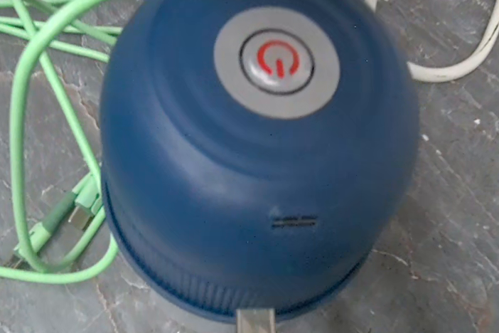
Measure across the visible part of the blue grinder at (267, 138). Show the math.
Real span ≈ 7.5 cm
Opposite edges: (102, 145), (418, 133)
Span in pixels = √((418 - 102)² + (145 - 133)²) = 316 px
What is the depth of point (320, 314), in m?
0.205
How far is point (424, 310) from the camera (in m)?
0.214
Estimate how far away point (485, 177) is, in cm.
24.6
